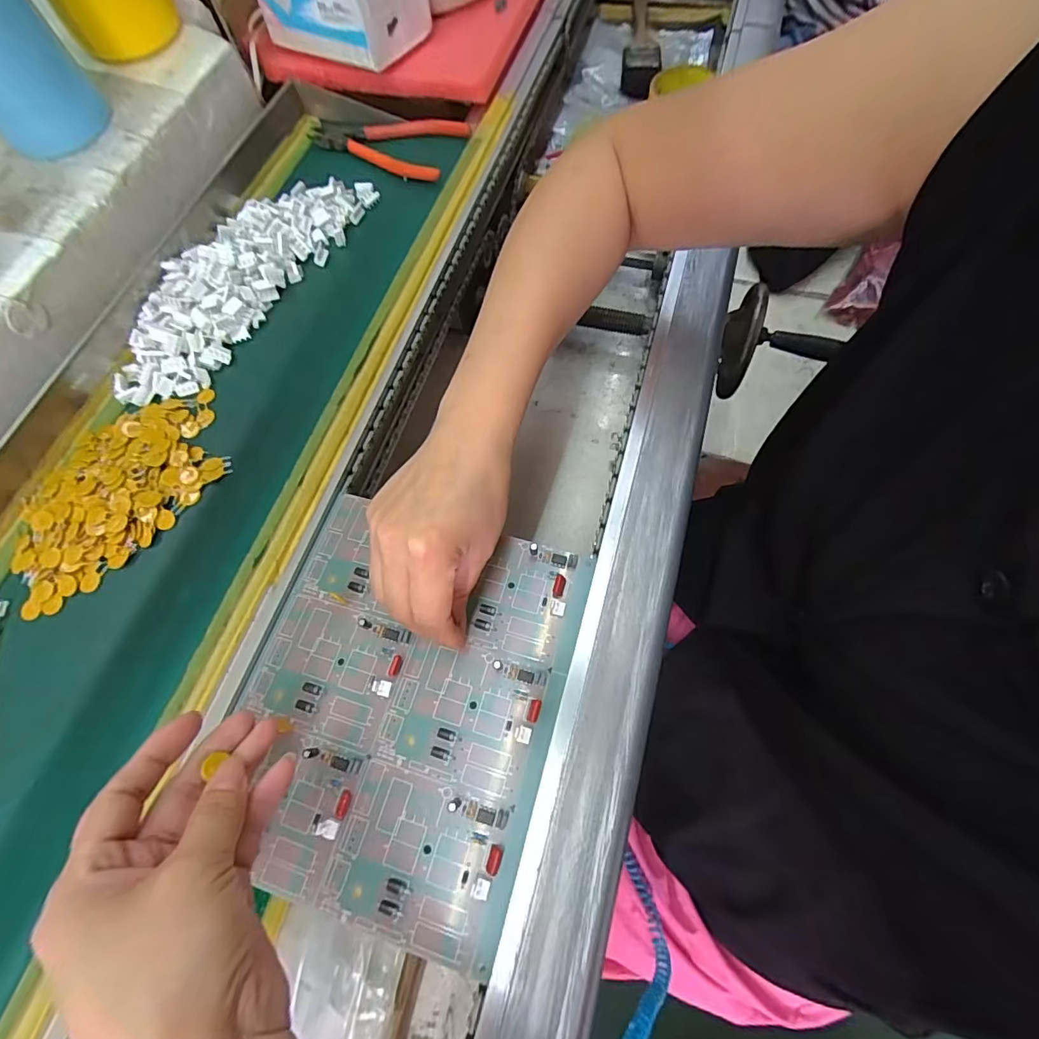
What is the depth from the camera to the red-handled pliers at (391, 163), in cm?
47.7
